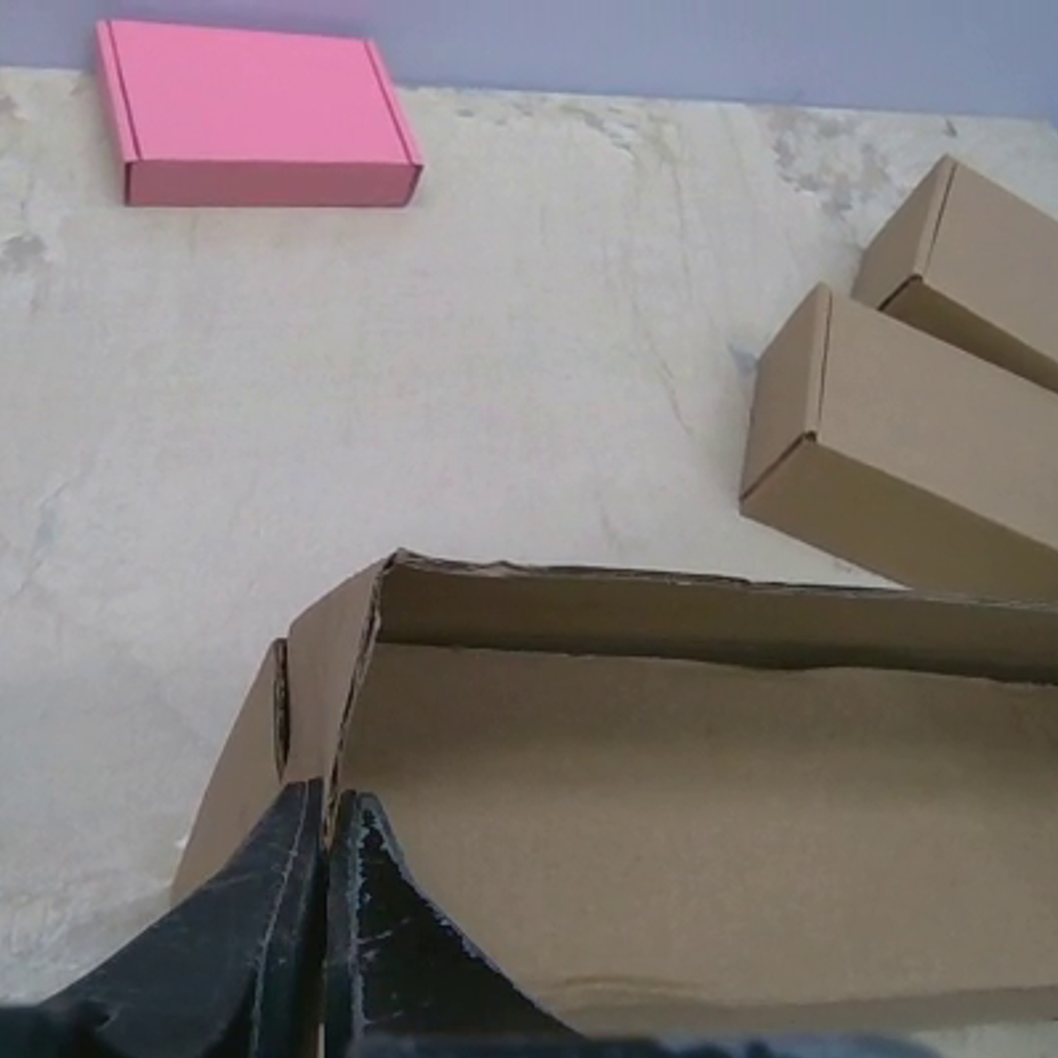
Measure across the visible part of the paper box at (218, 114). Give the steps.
Physical span ≈ 12.8 cm
Opposite edges: (111, 112), (403, 118)
Span in the image = √((403 - 111)² + (118 - 112)²) = 292 px
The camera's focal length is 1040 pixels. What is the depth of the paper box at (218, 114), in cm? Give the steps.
Depth = focal length × physical span / span in the image = 1040 × 12.8 / 292 = 45.6 cm
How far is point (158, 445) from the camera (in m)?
0.388
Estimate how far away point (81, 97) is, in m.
0.449
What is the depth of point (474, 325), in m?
0.456
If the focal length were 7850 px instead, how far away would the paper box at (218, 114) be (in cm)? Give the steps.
Depth = focal length × physical span / span in the image = 7850 × 12.8 / 292 = 344.1 cm
